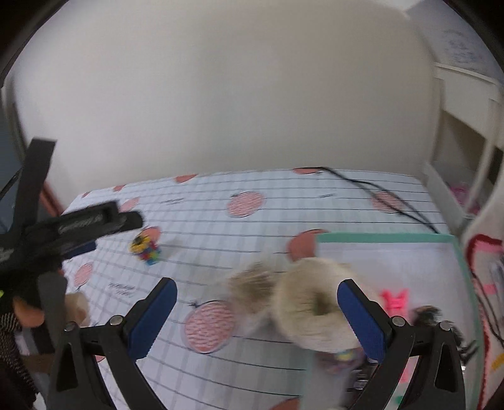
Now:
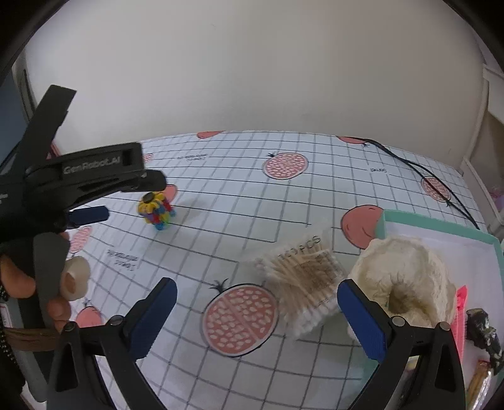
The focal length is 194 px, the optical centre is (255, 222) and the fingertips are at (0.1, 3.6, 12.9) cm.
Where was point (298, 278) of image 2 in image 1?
[244, 294]
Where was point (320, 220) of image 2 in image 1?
[270, 248]
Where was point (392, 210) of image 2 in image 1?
[332, 232]
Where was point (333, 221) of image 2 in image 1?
[280, 247]
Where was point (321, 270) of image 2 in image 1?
[261, 286]
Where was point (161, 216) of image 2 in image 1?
[150, 254]
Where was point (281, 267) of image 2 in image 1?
[235, 286]
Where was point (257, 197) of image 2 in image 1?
[222, 234]
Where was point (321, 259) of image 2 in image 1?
[262, 278]
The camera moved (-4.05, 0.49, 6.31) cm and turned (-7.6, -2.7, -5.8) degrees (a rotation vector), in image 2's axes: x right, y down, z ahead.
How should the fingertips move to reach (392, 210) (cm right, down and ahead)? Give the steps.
In image 1: (332, 232)
Lens distortion: too large to triangulate
Estimated depth ≈ 15.8 cm
Right of the camera ≈ 13.7 cm
Down from the camera ≈ -1.2 cm
From the fingertips = (right, down, depth) - fingertips = (13.7, -1.2, 15.8) - (0.1, 3.6, 12.9) = (13.6, -4.8, 2.9) cm
Would closing now pinch that exact spot? no
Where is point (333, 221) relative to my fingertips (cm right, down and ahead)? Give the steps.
In image 1: (280, 247)
Lens distortion: too large to triangulate
Estimated depth ≈ 20.0 cm
Right of the camera ≈ 8.5 cm
Down from the camera ≈ -0.1 cm
From the fingertips = (right, down, depth) - fingertips = (8.5, -0.1, 20.0) - (0.1, 3.6, 12.9) = (8.4, -3.7, 7.1) cm
Would closing now pinch that exact spot? no
